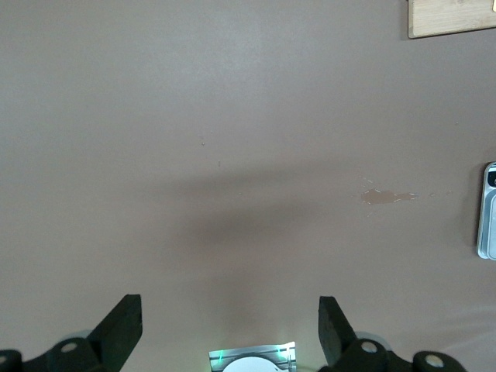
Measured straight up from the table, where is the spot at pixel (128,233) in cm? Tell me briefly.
It's 0.0cm up.
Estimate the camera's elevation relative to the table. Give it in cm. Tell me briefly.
It's 55.4cm up.
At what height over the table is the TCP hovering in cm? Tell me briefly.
The drop is 41.3cm.
